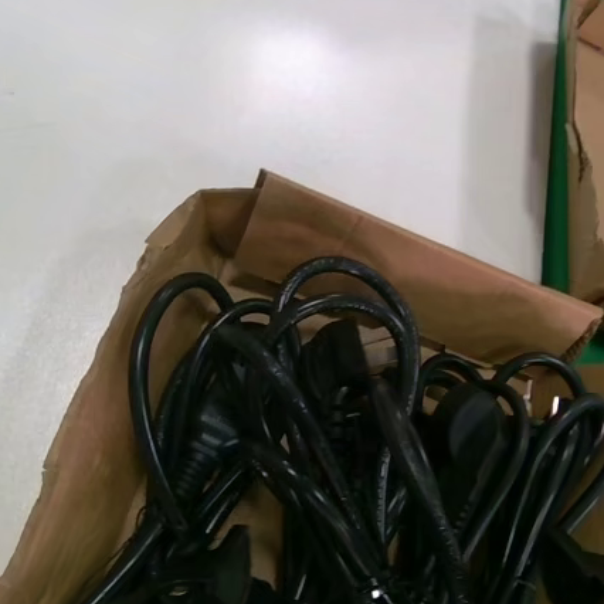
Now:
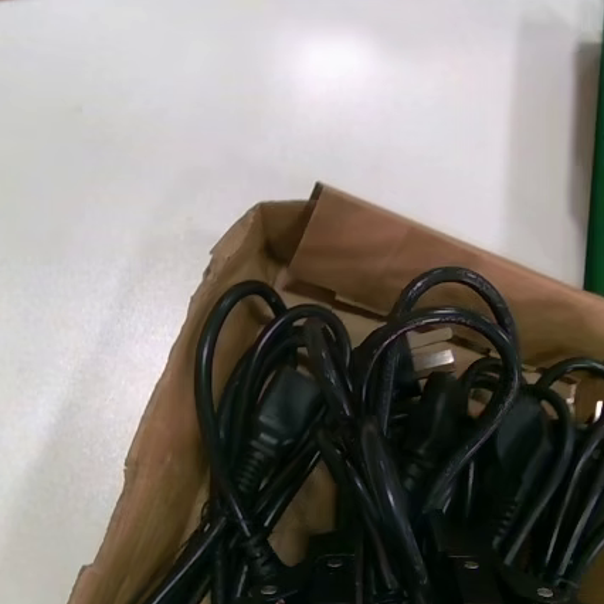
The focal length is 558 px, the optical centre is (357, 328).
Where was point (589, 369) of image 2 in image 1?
[545, 364]
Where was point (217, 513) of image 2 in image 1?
[153, 520]
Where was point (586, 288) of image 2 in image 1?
[543, 282]
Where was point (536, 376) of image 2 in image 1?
[492, 372]
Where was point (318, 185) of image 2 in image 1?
[262, 172]
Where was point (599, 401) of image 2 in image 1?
[555, 397]
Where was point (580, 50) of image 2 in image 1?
[536, 50]
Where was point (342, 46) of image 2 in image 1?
[294, 36]
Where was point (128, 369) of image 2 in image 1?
[58, 367]
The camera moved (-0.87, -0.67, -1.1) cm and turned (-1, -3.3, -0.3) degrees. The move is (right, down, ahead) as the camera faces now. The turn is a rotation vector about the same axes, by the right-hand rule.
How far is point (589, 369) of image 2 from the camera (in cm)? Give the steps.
In image 1: (545, 364)
Lens distortion: small
Without the rotation = (545, 364) rotated by (1, 3.3, 0.3) degrees = (581, 356)
Disparity in y = 356 - 369 = -13 px
Pixels from centre = 356 - 328 = 28 px
Depth = (focal length * move down - pixels from centre * move ahead) / disparity = (558 * (-0.67) - 28 * (-1.1)) / (-13) = (-373.86 - (-30.8)) / (-13) = -343.06 / (-13) = 26.4 cm
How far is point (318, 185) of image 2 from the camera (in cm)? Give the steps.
In image 1: (262, 172)
Lens distortion: small
Without the rotation = (262, 172) rotated by (1, 3.3, 0.3) degrees = (295, 162)
Disparity in x = 295 - 318 = -23 px
Pixels from centre = 295 - 357 = -62 px
Depth = (focal length * move right - pixels from centre * move ahead) / disparity = (558 * (-0.87) - (-62) * (-1.1)) / (-23) = (-485.46 - 68.2) / (-23) = -553.66 / (-23) = 24.1 cm
